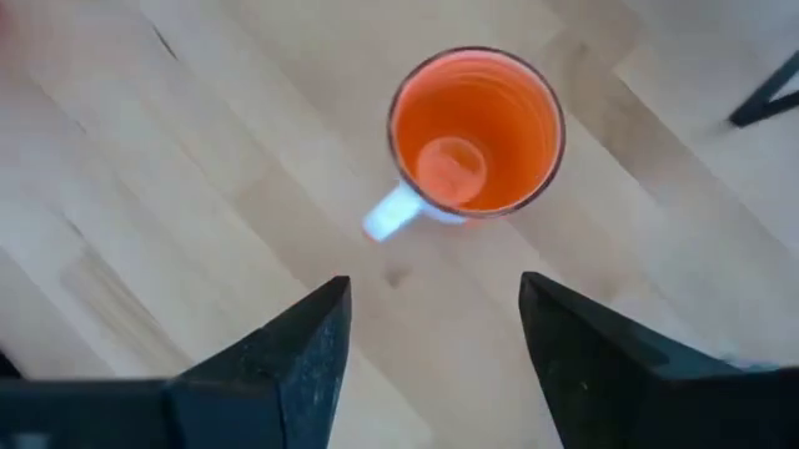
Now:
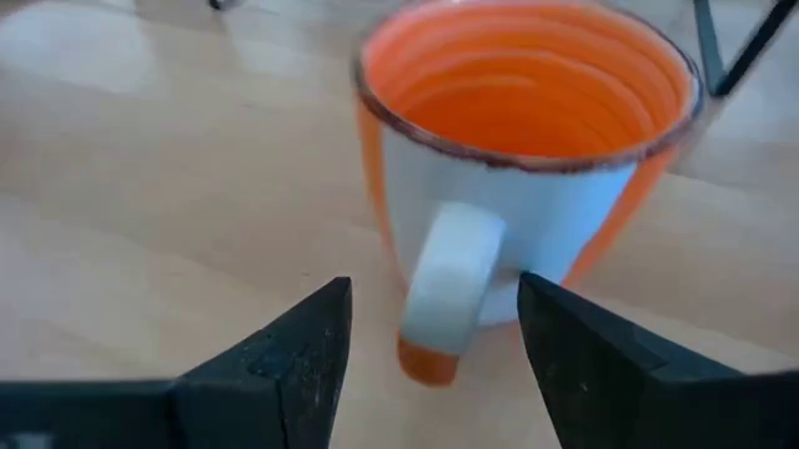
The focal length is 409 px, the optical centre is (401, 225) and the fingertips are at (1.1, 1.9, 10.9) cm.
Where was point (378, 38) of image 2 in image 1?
[432, 65]
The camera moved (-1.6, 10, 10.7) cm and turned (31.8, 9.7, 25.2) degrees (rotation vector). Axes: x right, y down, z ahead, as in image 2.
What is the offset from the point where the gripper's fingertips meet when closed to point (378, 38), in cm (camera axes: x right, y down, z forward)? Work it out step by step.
In image 1: (432, 65)
Lens distortion: small
Without the rotation = (432, 65) rotated by (-31.8, -9.7, -25.2) degrees = (344, 311)
Parallax in y = 311 - 38 = 273 px
Pixels from centre = 311 - 225 = 86 px
Depth = (focal length * move down - pixels from centre * move ahead) / parallax = (409 * 10 - 86 * 10.7) / 273 = (4090 - 920.2) / 273 = 3169.8 / 273 = 11.6 cm
Right of the camera = (x - centre x) * depth / focal length = (378 - 401) * 11.6 / 409 = -0.7 cm
Down from the camera = (y - centre y) * depth / focal length = (38 - 225) * 11.6 / 409 = -5.3 cm
Offset = (right, down, depth) - fingertips = (-0.7, -5.3, 11.6) - (1.1, 1.9, 10.9) = (-1.8, -7.2, 0.7) cm
Between the fingers? no
